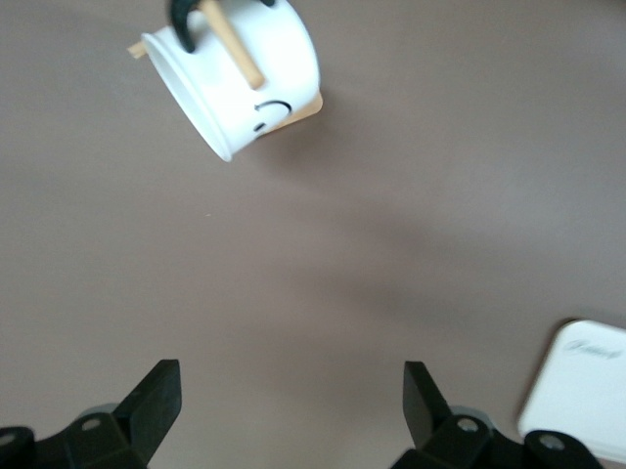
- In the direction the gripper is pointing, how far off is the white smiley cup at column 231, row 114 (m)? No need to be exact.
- It's 0.09 m.
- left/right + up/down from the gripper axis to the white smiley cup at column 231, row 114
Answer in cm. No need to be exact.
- The alignment correction needed for the white smiley cup at column 231, row 114 in the gripper's frame is 4 cm left and 13 cm up.
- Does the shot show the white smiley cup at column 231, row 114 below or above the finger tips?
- In the shot, the white smiley cup at column 231, row 114 is above the finger tips.
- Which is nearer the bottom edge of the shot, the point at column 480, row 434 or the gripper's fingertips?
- The point at column 480, row 434 is closer to the bottom edge than the gripper's fingertips.
